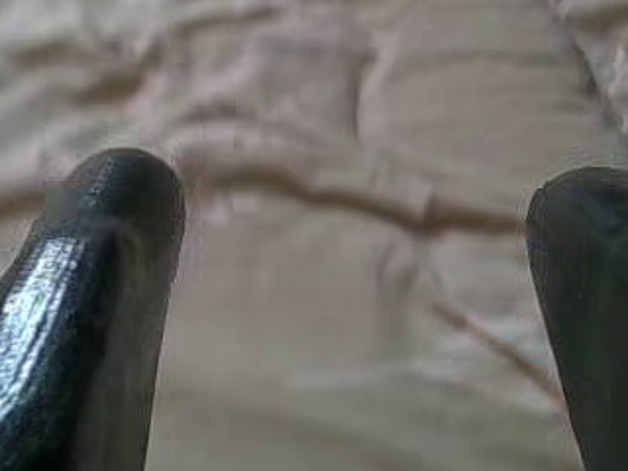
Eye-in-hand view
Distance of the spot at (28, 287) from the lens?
It's 2.7 in away.
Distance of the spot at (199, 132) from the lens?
It's 17.0 in away.
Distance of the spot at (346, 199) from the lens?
It's 16.0 in away.
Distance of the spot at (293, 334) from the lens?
It's 14.3 in away.
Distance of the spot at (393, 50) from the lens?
It's 18.9 in away.
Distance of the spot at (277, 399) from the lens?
It's 13.6 in away.
